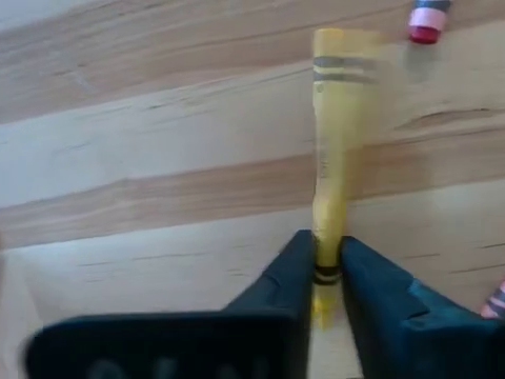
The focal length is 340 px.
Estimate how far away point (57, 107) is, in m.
0.105
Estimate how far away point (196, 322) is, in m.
0.035
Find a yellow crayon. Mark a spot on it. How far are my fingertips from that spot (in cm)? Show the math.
Where the fingertips would meet: at (334, 248), depth: about 10.9 cm
Yellow crayon: at (345, 70), depth: about 9.1 cm
Forward = object depth - fingertip depth = 9.1 - 10.9 = -1.8 cm
Right of the fingertips: about 0.1 cm
Down from the fingertips: about -5.0 cm
Total distance = sqrt(forward^2 + right^2 + down^2) = sqrt((-1.8)^2 + 0.1^2 + (-5.0)^2) = 5.3 cm
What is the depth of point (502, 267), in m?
0.102
